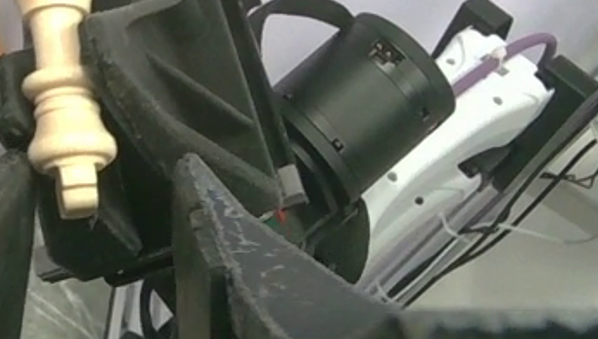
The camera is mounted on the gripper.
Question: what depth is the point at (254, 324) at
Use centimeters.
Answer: 7 cm.

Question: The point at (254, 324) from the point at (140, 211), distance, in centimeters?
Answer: 12 cm.

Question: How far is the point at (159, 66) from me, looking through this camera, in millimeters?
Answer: 169 mm.

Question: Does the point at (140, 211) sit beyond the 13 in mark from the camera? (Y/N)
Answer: N.

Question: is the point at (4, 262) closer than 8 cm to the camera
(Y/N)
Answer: N.

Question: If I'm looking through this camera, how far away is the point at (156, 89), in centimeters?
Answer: 16 cm.

